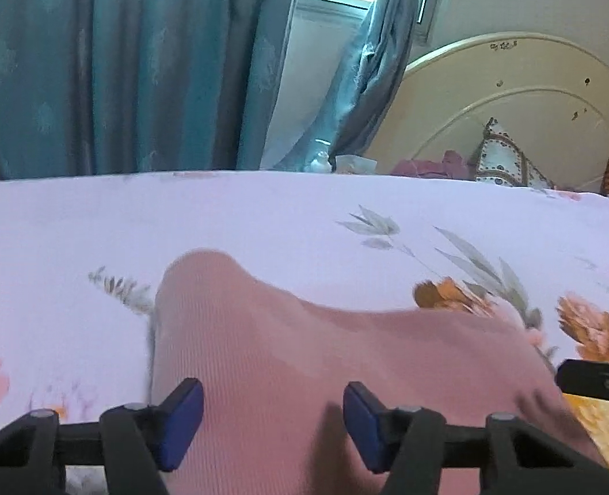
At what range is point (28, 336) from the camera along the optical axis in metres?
0.222

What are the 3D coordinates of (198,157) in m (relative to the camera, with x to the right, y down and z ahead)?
(-0.300, -0.263, 1.196)

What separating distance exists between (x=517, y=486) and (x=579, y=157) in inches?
75.86

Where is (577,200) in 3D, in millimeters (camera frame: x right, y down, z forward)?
(485, -95, 651)

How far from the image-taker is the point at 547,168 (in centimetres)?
153.5

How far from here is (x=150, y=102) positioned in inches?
42.78

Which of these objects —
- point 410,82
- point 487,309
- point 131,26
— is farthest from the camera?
point 410,82

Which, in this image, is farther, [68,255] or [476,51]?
[476,51]

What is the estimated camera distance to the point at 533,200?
1.919ft

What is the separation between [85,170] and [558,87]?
5.487 feet

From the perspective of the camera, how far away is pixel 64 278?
273 mm

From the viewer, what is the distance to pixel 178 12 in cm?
98.1

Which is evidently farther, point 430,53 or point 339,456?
point 430,53

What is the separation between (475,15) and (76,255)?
145.8 cm

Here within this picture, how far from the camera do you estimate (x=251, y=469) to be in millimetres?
130

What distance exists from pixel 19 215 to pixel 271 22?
89.9cm

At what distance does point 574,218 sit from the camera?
57.3 cm

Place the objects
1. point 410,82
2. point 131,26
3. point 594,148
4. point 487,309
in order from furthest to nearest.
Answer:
point 594,148, point 410,82, point 131,26, point 487,309

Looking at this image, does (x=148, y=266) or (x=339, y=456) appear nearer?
(x=339, y=456)

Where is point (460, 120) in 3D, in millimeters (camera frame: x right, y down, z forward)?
(539, -443, 1371)

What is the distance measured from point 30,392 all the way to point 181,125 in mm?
1081

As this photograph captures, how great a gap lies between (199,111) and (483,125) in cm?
96.0

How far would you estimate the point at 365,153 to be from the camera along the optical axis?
1.347 metres
